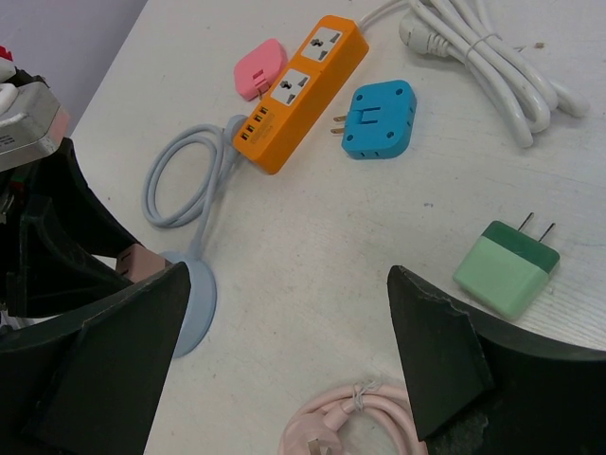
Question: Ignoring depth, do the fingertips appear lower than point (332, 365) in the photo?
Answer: Nope.

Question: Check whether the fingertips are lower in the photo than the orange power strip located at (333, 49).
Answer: Yep.

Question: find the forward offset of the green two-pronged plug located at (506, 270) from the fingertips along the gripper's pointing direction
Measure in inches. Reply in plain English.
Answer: The axial distance from the jaws to the green two-pronged plug located at (506, 270) is 1.4 inches.

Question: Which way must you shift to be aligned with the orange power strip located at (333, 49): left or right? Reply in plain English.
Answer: The orange power strip located at (333, 49) lies to the gripper's right.

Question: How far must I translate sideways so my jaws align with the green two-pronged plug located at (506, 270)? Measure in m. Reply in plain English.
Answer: Measured sideways from the fingers, the position of the green two-pronged plug located at (506, 270) is 0.121 meters to the right.

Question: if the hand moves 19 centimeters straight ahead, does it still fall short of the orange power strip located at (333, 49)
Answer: Yep.

